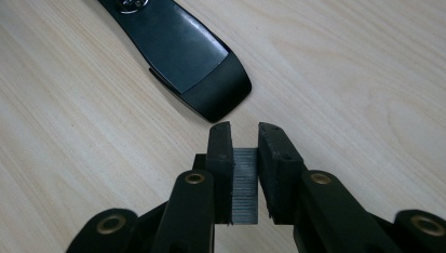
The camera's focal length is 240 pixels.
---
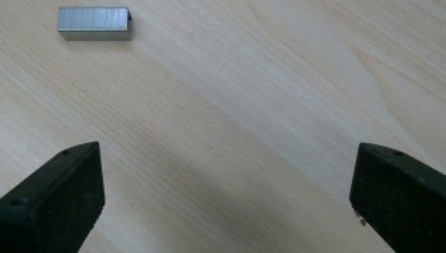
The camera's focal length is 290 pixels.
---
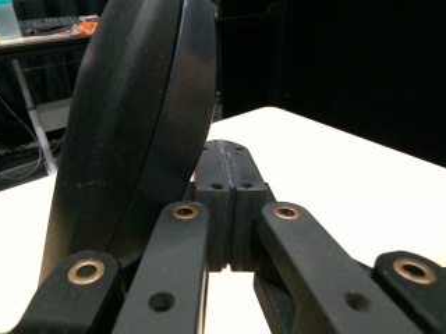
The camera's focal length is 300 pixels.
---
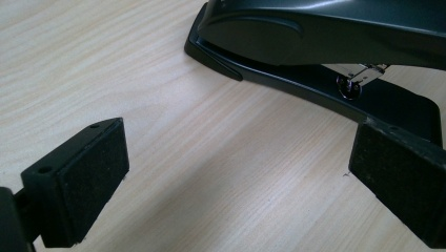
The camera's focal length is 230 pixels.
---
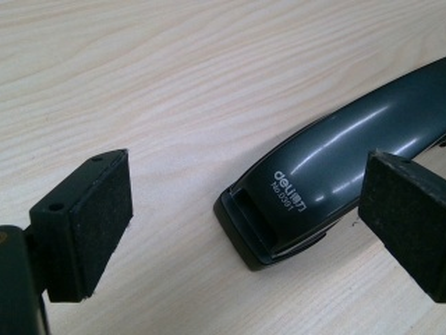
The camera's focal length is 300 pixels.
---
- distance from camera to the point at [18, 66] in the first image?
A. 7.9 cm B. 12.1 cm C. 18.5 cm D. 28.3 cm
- C.
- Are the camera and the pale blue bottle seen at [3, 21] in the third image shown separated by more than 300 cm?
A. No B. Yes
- A.
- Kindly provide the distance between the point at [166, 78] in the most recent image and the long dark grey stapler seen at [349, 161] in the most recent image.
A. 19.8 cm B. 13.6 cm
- B.
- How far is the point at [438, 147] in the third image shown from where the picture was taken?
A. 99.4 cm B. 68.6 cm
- A.
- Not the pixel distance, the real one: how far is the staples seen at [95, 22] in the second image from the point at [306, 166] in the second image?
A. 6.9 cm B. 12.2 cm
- B.
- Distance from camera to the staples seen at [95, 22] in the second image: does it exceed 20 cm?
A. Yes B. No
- B.
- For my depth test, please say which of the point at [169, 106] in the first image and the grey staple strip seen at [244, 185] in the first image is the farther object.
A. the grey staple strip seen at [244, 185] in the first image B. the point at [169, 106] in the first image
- B.
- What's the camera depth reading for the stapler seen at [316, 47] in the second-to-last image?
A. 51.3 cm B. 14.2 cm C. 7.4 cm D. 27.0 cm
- B.
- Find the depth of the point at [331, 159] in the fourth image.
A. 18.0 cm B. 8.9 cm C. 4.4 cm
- A.
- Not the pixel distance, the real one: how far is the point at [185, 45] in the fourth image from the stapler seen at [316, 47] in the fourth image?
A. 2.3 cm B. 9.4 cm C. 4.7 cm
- B.
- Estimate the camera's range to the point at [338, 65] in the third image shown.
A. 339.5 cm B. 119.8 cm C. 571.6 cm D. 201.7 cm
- B.
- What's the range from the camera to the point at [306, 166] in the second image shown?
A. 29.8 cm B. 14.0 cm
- B.
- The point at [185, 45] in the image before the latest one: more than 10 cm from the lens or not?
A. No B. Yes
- B.
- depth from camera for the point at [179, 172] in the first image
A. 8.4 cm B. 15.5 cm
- B.
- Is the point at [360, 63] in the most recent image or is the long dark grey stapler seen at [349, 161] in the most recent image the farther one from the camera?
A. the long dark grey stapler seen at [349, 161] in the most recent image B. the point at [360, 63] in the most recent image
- B.
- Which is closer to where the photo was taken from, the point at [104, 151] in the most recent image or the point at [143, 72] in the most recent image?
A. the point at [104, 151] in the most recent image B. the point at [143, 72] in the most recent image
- A.
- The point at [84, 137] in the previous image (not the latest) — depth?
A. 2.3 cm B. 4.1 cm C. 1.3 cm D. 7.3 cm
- D.
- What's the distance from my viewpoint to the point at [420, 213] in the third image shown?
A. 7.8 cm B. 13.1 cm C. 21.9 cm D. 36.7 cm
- D.
